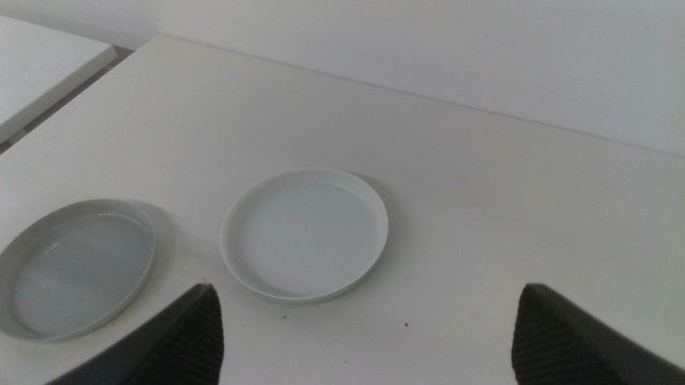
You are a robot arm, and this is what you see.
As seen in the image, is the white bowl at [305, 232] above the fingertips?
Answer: Yes
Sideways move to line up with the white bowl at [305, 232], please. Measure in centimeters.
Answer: Left by 5.1 cm
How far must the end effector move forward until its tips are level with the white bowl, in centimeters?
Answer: Roughly 40.6 cm
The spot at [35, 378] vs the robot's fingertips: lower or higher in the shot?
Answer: Lower
